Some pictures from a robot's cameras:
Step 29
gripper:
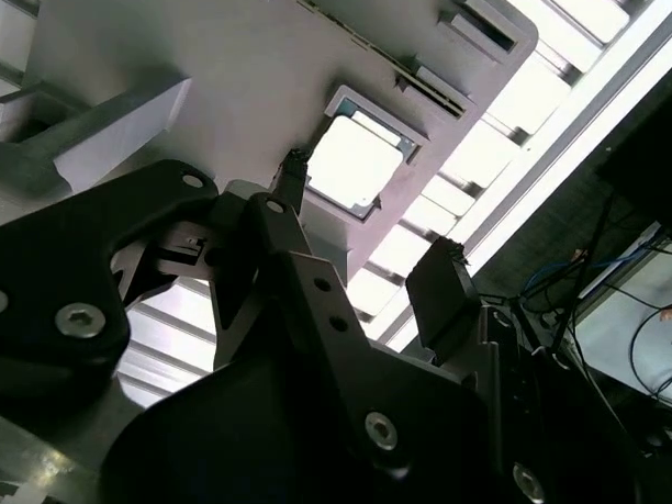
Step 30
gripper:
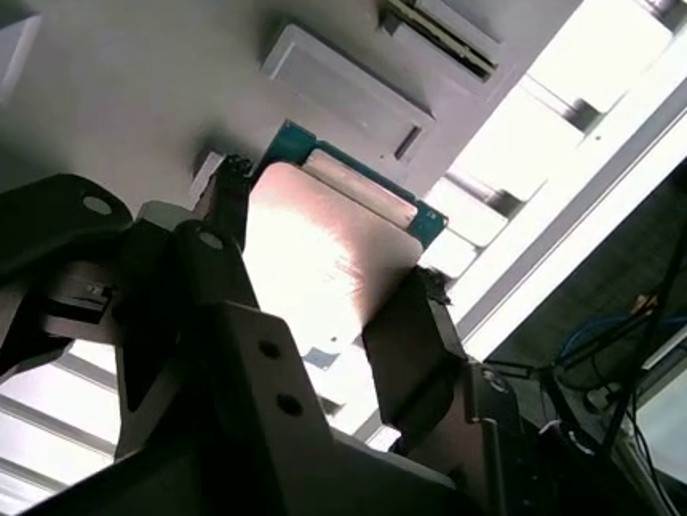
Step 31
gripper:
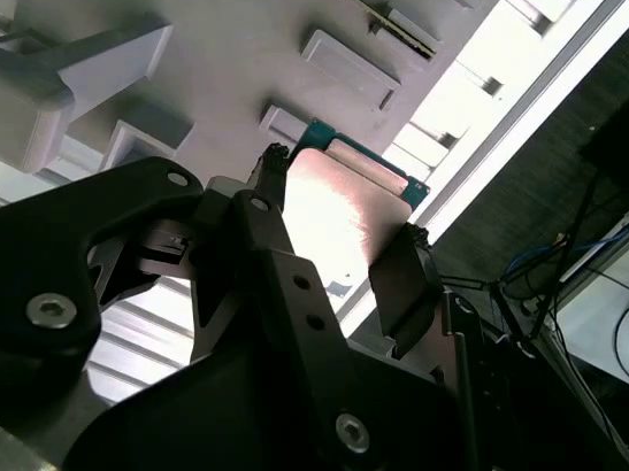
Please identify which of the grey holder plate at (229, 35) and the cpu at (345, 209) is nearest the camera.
cpu
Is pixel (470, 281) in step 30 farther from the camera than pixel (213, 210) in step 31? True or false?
True.
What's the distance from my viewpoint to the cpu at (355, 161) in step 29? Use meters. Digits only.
0.234
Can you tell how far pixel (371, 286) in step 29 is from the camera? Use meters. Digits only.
0.307
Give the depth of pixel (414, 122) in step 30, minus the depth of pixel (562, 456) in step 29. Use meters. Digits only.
0.125
